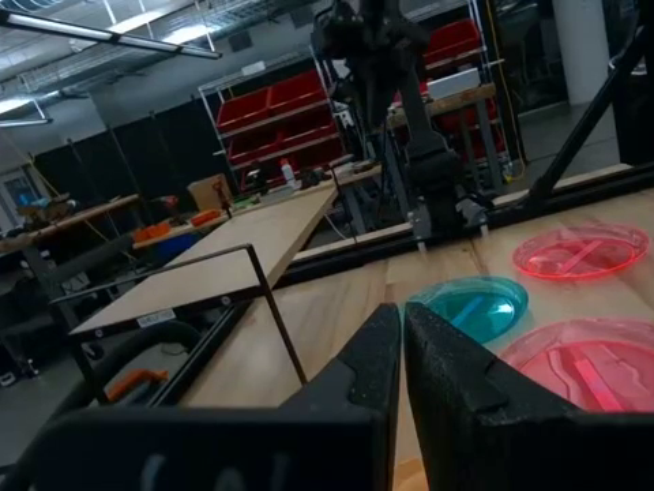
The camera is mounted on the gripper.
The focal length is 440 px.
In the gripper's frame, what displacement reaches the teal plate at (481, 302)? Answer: right: 0.122m, down: 0.179m, forward: 0.371m
